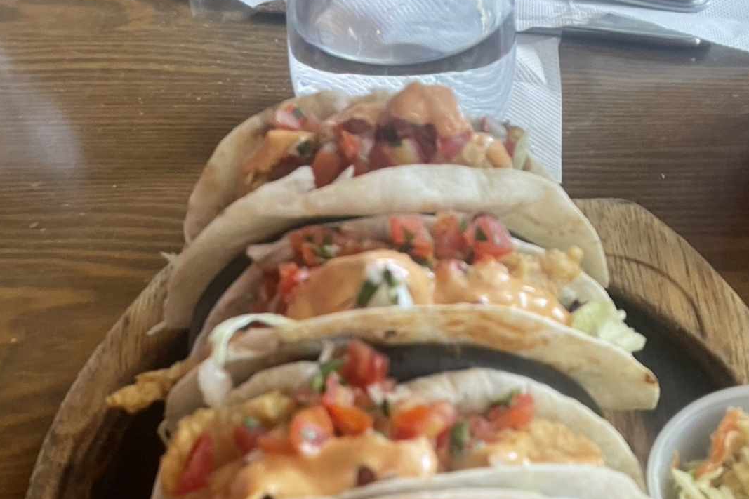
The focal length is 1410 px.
1. Depth estimate for the knife @ [623, 31], please.
1) 692 millimeters 2) 356 millimeters 3) 183 millimeters
1)
2. depth from camera for pixel [540, 117]
1) 654 millimeters 2) 1608 millimeters 3) 2521 millimeters 4) 1025 millimeters
1)
3. Give me the depth of pixel [260, 266].
1) 458 millimeters 2) 133 millimeters 3) 850 millimeters 4) 247 millimeters
1)
4. Tell me the distance from the viewpoint to pixel [1, 400].
1) 546 millimeters 2) 349 millimeters 3) 854 millimeters 4) 1336 millimeters
1)
5. How far into the scene is pixel [427, 341], counting from the camera?
1) 653 millimeters 2) 1002 millimeters 3) 277 millimeters 4) 425 millimeters
4)
6. I want to know how far pixel [260, 266] is from the knife @ [623, 31].
1) 454 millimeters 2) 313 millimeters
2)
